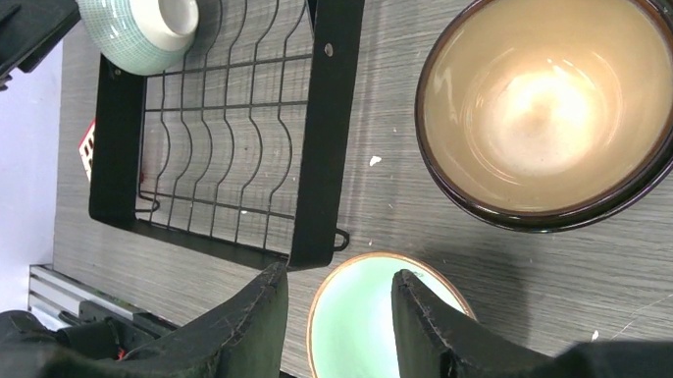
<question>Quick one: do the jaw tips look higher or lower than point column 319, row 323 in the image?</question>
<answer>higher</answer>
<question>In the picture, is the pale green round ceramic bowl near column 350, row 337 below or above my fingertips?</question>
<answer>below</answer>
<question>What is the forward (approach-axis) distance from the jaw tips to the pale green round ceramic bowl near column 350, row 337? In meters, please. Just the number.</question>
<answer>0.043</answer>
